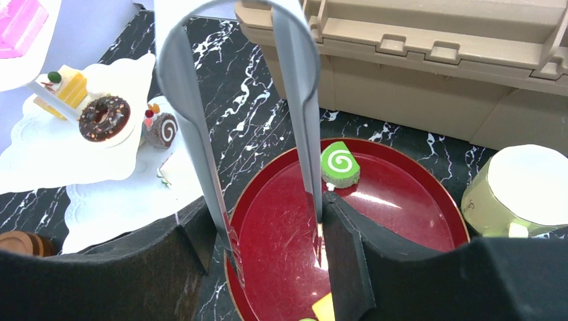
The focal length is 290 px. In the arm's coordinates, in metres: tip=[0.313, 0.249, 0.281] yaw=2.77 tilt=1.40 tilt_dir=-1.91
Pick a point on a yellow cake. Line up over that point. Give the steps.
Yellow cake: at (69, 90)
Where the gripper would land: (319, 276)
Gap right in the image ≈ -0.316 m
Gap up in the image ≈ 0.233 m
Image right, in the arm's axes = (cos(yaw), sin(yaw)) = (cos(2.77), sin(2.77)) = (-0.932, 0.363)
Image up, in the arm's axes = (-sin(yaw), cos(yaw)) = (-0.363, -0.932)
Move = gap right × image right + gap up × image up = -0.316 × (-0.932, 0.363) + 0.233 × (-0.363, -0.932) = (0.210, -0.332) m
New position = tip + move = (0.313, 0.249) + (0.210, -0.332) = (0.523, -0.083) m
Distance to move = √(0.210² + (-0.332)²) = 0.393 m
Lined up before moving (within 0.02 m)? 0.393 ≥ 0.02, so no
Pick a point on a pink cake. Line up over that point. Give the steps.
Pink cake: at (24, 30)
Where the gripper would land: (319, 276)
Gap right in the image ≈ -0.236 m
Gap up in the image ≈ 0.187 m
Image right, in the arm's axes = (cos(yaw), sin(yaw)) = (cos(2.77), sin(2.77)) = (-0.932, 0.363)
Image up, in the arm's axes = (-sin(yaw), cos(yaw)) = (-0.363, -0.932)
Move = gap right × image right + gap up × image up = -0.236 × (-0.932, 0.363) + 0.187 × (-0.363, -0.932) = (0.152, -0.260) m
New position = tip + move = (0.313, 0.249) + (0.152, -0.260) = (0.465, -0.011) m
Distance to move = √(0.152² + (-0.260)²) = 0.301 m
Lined up before moving (within 0.02 m)? 0.301 ≥ 0.02, so no
